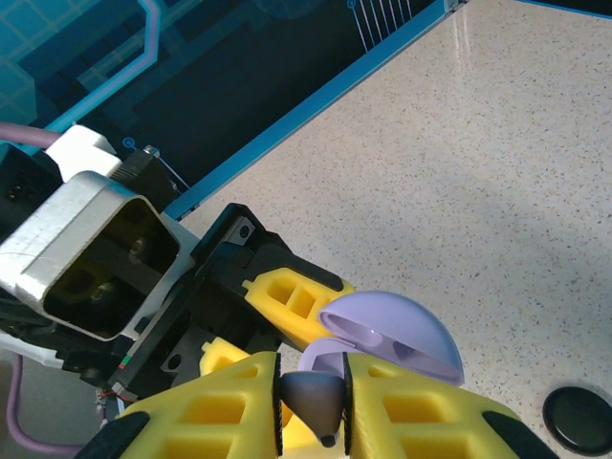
How far back from the lens is the black round case located at (x=578, y=417)? No need to be exact. Spell it out.
Two hundred eighty-seven millimetres.
Depth ordering question: the open lid located at (x=397, y=331) in front of the spot at pixel (x=463, y=166) relative to the camera?
Yes.
Say the depth of the spot at pixel (x=270, y=236). No need to be exact. Spell it out.
One hundred ninety-five millimetres.
From where this photo was taken, how far away is the spot at pixel (x=208, y=161)? No need to be exact. Spell it out.
Six hundred ninety-six millimetres.
